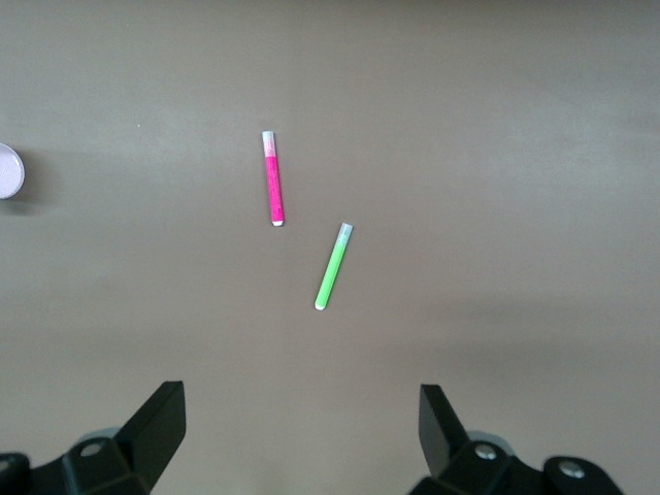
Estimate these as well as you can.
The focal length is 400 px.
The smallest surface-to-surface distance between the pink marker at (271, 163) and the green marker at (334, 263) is 80 mm.
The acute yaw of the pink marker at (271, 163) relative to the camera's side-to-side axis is 84 degrees.
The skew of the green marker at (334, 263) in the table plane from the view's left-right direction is 71 degrees.
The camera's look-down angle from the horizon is 83 degrees.
